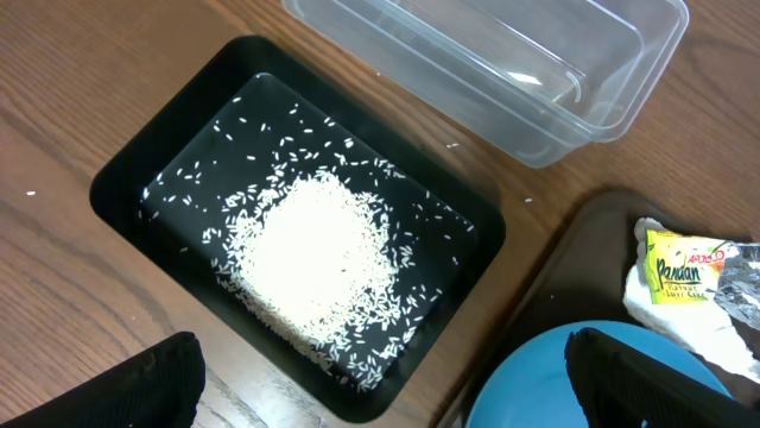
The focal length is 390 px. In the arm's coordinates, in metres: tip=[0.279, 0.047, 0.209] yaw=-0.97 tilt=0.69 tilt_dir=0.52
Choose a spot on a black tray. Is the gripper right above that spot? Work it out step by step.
Black tray: at (252, 71)
Where the gripper would land: (362, 320)
Gap right in the picture ≈ -0.102 m
Gap up in the picture ≈ 0.213 m
Picture right, in the arm's axes = (cos(yaw), sin(yaw)) = (cos(-0.97), sin(-0.97)) = (0.565, -0.825)
Picture up, in the arm's axes = (-sin(yaw), cos(yaw)) = (0.825, 0.565)
Move = gap right × picture right + gap up × picture up = -0.102 × (0.565, -0.825) + 0.213 × (0.825, 0.565) = (0.118, 0.204) m
Goal = tip + move = (0.279, 0.047) + (0.118, 0.204) = (0.397, 0.251) m
Distance to move = √(0.118² + 0.204²) = 0.236 m
Lined up (within 0.02 m)? 0.236 ≥ 0.02, so no
